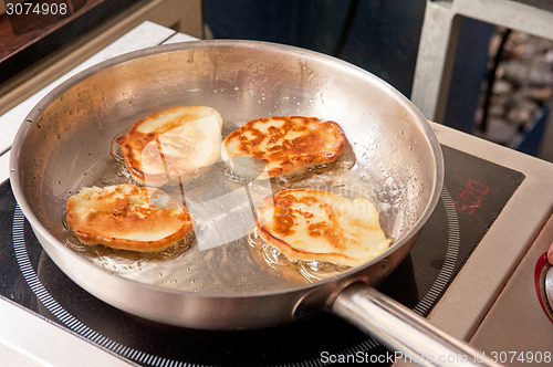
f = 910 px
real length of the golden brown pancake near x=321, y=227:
3.4 inches
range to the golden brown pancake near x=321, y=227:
23.2 inches
